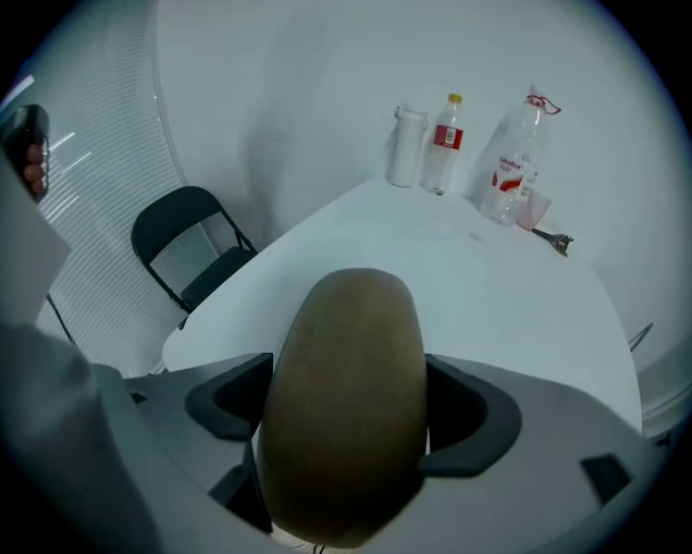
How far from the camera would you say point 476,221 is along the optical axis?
0.958ft

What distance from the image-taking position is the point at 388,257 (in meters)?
0.215

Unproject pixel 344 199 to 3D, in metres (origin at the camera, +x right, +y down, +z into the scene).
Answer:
(-0.003, -0.165, 0.330)

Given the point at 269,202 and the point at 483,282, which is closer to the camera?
the point at 483,282

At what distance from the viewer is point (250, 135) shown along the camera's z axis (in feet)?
1.640

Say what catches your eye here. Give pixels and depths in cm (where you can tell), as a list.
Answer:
- clear plastic bottle [514, 162]
- white cup [405, 146]: 31.2 cm
- red-labelled bottle [444, 146]: 27.8 cm
- case [345, 390]

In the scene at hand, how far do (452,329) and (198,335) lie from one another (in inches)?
10.69

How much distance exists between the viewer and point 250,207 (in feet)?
2.576

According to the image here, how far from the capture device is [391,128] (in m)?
0.353

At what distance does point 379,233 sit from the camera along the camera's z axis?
0.818 feet

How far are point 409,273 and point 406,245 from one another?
0.056 meters

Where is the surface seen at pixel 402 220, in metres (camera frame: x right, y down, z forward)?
(0.101, -0.101, 0.277)

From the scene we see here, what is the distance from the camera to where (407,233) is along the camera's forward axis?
0.822ft

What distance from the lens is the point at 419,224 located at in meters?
0.269

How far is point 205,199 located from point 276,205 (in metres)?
0.368

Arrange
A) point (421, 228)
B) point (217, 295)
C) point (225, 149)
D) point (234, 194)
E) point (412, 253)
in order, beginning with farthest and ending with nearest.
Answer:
1. point (234, 194)
2. point (225, 149)
3. point (421, 228)
4. point (412, 253)
5. point (217, 295)

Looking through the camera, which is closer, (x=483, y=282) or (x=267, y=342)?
(x=267, y=342)

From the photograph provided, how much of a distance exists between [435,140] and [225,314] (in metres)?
0.520
